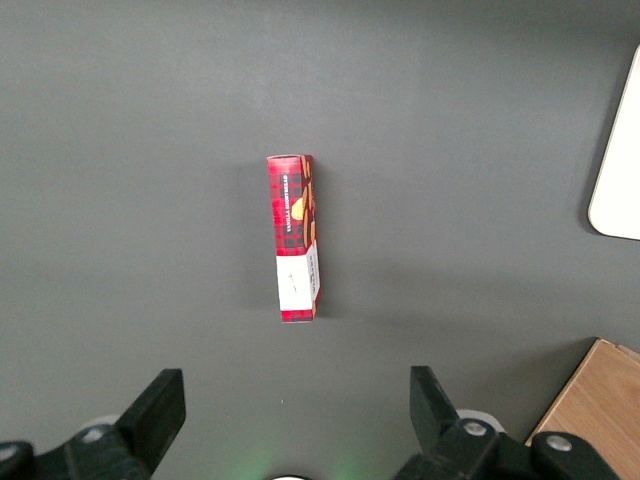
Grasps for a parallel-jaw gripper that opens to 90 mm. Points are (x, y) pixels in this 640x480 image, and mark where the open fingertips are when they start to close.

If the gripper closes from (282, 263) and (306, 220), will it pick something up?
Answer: No

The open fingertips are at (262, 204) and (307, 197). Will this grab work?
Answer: No

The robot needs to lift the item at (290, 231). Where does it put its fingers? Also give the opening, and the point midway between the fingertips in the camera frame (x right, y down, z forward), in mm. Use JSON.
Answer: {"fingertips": [[271, 239], [316, 237]], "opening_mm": 59, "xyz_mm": [-38, -9, 509]}

